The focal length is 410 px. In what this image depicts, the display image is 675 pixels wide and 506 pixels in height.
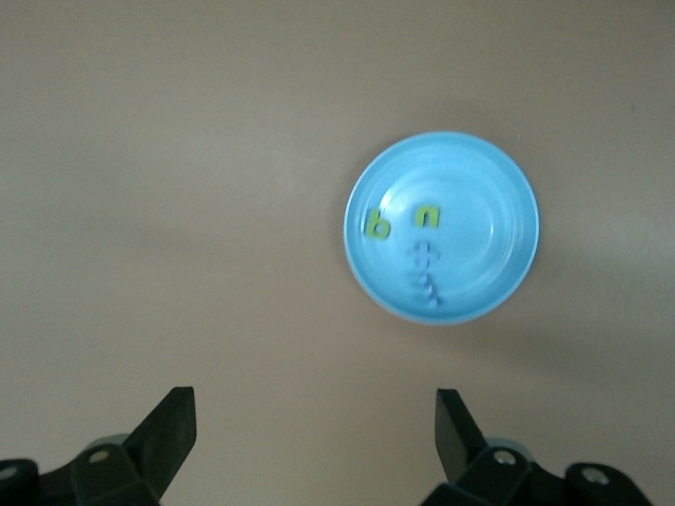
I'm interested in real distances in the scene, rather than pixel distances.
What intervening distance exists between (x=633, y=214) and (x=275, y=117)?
0.397 metres

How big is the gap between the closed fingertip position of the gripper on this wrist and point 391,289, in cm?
30.1

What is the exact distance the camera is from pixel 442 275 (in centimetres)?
45.2

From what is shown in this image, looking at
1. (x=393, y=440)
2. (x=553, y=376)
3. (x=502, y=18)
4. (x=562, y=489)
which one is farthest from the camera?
(x=393, y=440)

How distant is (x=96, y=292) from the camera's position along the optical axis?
0.530m

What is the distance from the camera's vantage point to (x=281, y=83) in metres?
0.460

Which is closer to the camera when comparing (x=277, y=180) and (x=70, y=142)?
(x=277, y=180)

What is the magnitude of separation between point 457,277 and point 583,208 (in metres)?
0.149

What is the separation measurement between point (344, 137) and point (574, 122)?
240 mm

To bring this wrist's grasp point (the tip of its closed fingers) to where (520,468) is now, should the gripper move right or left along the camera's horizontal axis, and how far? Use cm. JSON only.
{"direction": "right", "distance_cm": 5.5}

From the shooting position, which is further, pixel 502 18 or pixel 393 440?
pixel 393 440

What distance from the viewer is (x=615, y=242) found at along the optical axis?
425mm

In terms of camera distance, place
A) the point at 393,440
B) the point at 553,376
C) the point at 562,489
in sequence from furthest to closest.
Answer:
the point at 393,440 → the point at 553,376 → the point at 562,489

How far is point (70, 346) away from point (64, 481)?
53.9 cm

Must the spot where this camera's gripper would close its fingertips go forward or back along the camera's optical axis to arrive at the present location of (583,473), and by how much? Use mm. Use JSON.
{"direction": "back", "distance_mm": 68}

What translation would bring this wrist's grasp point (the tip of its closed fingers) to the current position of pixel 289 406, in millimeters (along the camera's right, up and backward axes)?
(-53, -123, -342)

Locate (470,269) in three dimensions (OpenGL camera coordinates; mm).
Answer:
(142, -13, -447)

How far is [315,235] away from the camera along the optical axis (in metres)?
0.475

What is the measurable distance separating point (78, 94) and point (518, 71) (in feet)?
1.686

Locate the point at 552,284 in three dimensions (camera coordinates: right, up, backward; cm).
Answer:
(22.9, -2.9, -44.0)

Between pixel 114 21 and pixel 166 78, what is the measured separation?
9.3 centimetres

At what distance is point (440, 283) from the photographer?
0.453 m

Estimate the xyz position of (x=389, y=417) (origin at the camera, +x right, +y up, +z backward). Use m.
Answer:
(0.058, -0.192, -0.488)

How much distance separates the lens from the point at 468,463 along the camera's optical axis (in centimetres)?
11.2

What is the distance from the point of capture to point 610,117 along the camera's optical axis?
0.411 meters

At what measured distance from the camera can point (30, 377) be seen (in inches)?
22.16

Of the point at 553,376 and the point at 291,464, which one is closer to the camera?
the point at 553,376
